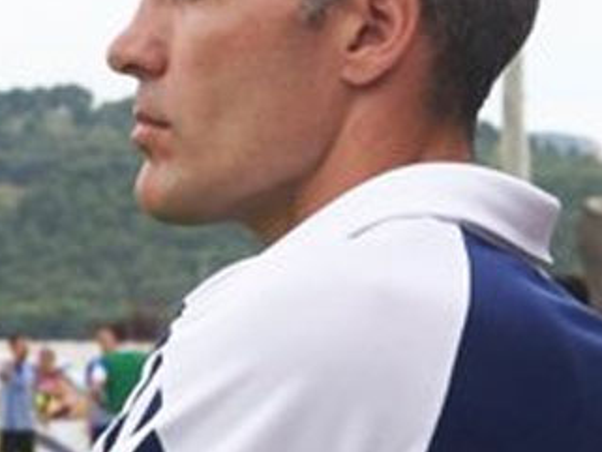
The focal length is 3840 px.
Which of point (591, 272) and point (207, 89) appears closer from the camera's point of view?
point (207, 89)

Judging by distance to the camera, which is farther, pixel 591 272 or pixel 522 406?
pixel 591 272

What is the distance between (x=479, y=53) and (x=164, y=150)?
0.85ft

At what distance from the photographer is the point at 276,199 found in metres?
3.04

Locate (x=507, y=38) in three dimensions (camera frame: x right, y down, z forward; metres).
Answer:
(0.16, -0.15, 3.06)

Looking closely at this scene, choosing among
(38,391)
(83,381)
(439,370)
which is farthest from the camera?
(83,381)

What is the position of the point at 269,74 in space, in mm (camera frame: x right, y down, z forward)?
(-25, -118, 2988)

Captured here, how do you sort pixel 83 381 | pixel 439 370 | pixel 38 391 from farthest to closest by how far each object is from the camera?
1. pixel 83 381
2. pixel 38 391
3. pixel 439 370

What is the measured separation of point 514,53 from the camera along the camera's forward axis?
3118mm

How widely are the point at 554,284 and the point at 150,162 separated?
1.10ft

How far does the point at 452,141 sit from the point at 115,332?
34.2 metres

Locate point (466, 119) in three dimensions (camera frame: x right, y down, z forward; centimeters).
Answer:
(13, -9, 306)

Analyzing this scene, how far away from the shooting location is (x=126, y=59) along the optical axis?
3.03 meters

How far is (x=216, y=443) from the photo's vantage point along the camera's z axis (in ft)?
8.97

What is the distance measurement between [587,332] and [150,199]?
0.37m

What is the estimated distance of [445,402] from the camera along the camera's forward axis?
9.17 feet

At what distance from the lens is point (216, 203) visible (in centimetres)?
304

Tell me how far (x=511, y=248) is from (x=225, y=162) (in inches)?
9.2

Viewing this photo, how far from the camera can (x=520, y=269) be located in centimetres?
297

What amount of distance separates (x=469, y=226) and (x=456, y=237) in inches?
1.9

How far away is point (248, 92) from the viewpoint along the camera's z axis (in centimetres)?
299

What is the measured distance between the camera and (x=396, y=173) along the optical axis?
2.98 m
